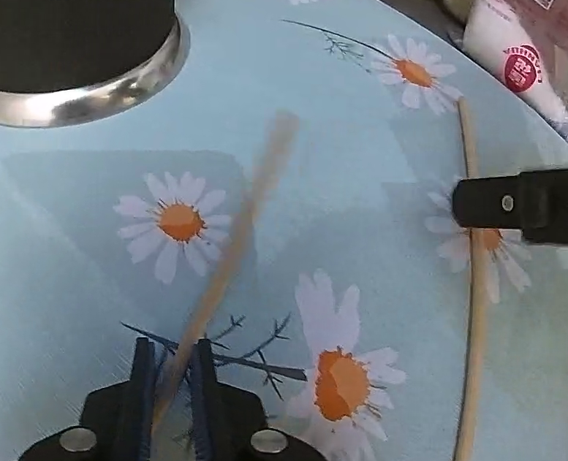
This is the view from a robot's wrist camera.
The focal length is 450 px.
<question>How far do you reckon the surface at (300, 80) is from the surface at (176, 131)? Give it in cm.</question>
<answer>Approx. 6.9 centimeters</answer>
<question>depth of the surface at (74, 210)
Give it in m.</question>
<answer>Approx. 0.140 meters</answer>
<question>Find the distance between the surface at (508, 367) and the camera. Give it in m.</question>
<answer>Approx. 0.154 meters</answer>
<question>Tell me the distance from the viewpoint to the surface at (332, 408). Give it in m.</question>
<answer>Approx. 0.130 meters</answer>
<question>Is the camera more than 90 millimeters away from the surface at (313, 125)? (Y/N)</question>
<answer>Y</answer>
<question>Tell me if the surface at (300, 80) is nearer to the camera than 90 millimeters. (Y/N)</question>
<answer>N</answer>
